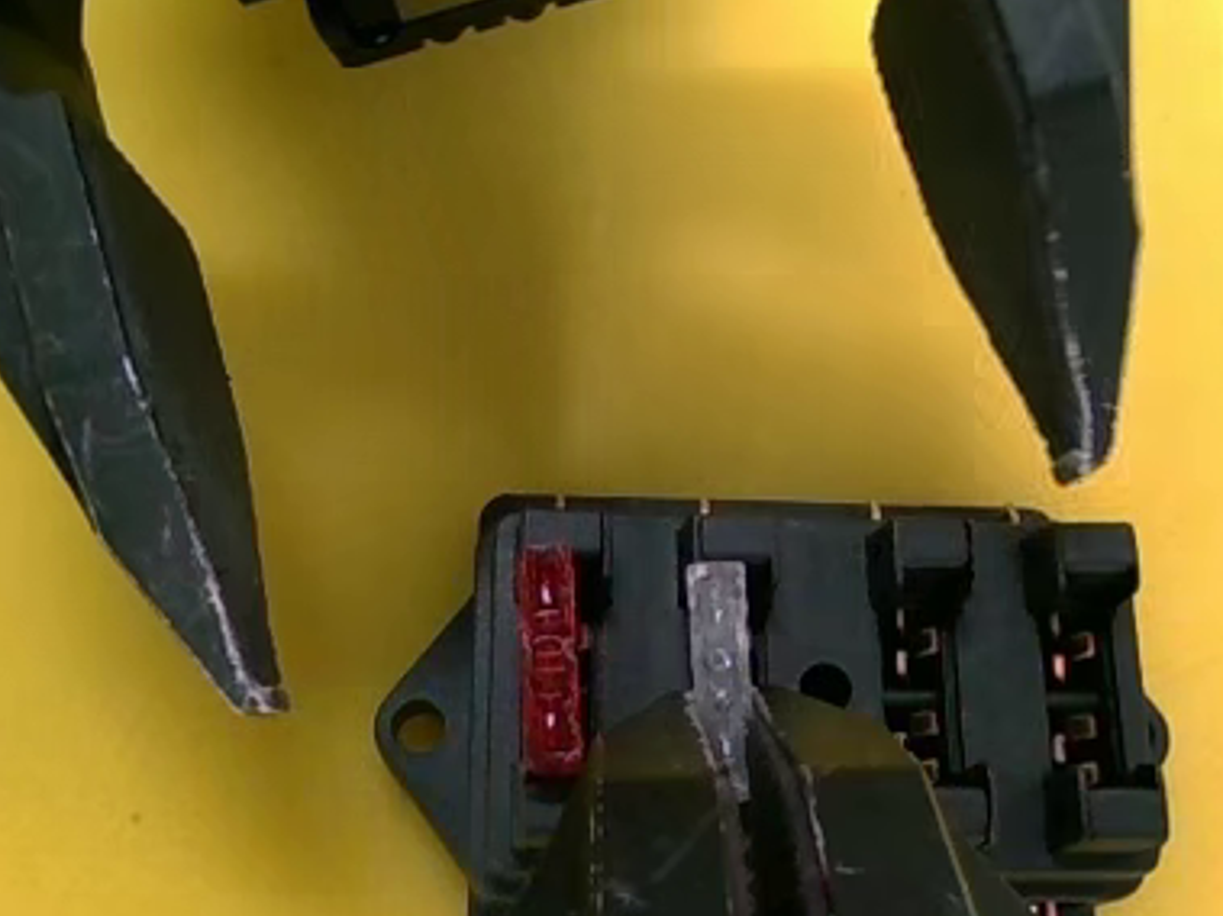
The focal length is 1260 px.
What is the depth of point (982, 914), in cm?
6.9
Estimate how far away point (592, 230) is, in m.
0.16
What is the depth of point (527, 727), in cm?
11.9
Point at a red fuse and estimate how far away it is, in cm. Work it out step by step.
Position in the image: (543, 588)
Opposite edges: (543, 548), (556, 777)
Apparent size = sqrt((556 - 543)^2 + (777 - 548)^2) = 229 px
Physical size ≈ 2.2 cm
Depth = focal length * physical size / apparent size = 1260 * 2.2 / 229 = 12.1 cm
